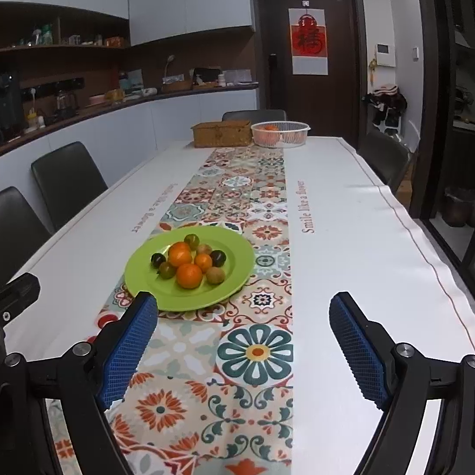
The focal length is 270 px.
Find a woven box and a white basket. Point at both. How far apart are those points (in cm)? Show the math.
Woven box: at (214, 133), depth ≈ 113.9 cm
White basket: at (284, 133), depth ≈ 105.0 cm
Offset across the image ≈ 29.7 cm
Depth offset = 113.9 - 105.0 = 8.9 cm
Total distance = sqrt(offset across the image^2 + depth offset^2) = sqrt(29.7^2 + 8.9^2) = 31.0 cm
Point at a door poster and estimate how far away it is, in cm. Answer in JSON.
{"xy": [308, 25], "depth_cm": 193.0}
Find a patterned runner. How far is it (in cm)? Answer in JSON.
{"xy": [204, 414], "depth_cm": 22.7}
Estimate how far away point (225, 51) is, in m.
1.974
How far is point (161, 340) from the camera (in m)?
0.317
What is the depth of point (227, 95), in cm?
193.4
